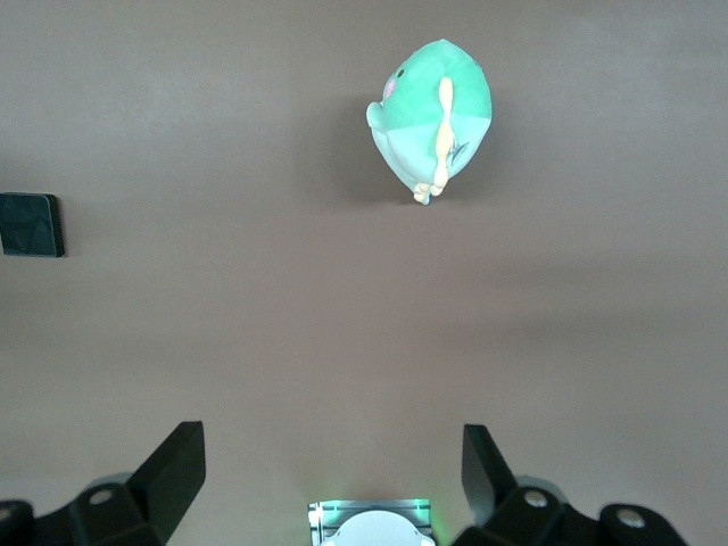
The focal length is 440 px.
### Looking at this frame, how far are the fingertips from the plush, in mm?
308

